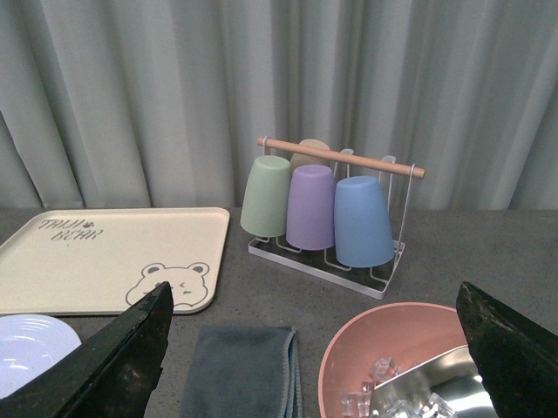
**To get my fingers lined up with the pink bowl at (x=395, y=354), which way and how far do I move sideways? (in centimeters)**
right by 11.1 cm

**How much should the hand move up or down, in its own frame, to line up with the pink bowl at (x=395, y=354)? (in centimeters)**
down by 23.6 cm

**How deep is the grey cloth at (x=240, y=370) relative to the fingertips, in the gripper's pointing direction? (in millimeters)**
171 mm

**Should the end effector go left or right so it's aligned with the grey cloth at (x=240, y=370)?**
left

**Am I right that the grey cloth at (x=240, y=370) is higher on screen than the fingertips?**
no

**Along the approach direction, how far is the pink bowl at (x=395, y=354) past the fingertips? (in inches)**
6.3 in

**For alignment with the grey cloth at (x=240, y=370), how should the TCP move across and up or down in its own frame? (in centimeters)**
left by 5.2 cm; down by 27.8 cm

